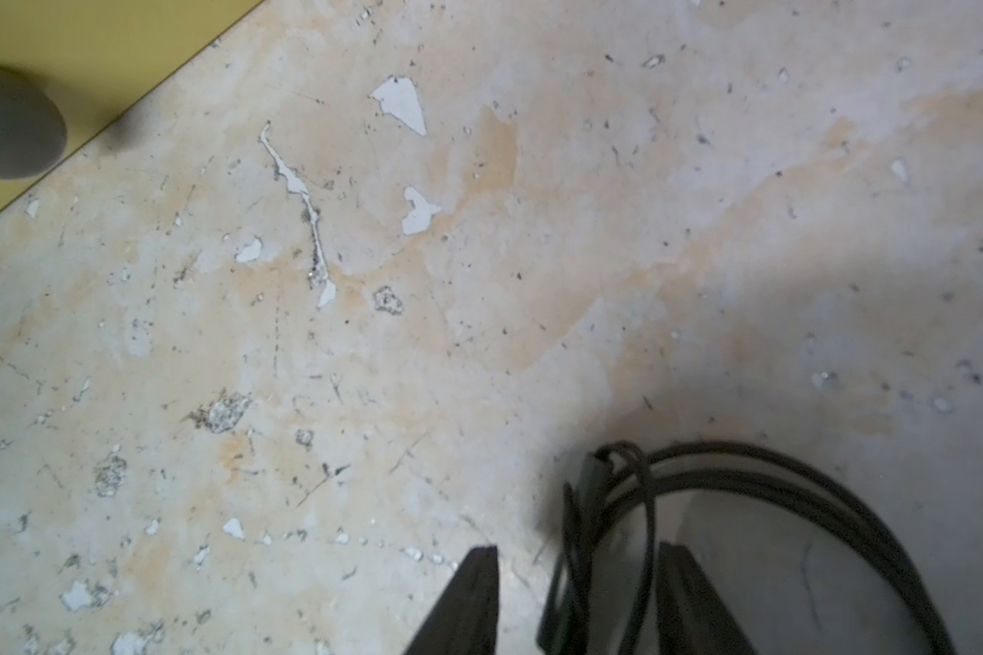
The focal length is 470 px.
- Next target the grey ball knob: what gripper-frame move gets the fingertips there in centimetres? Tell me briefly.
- The grey ball knob is 15.2 cm left, 7.2 cm up and 7.2 cm forward.
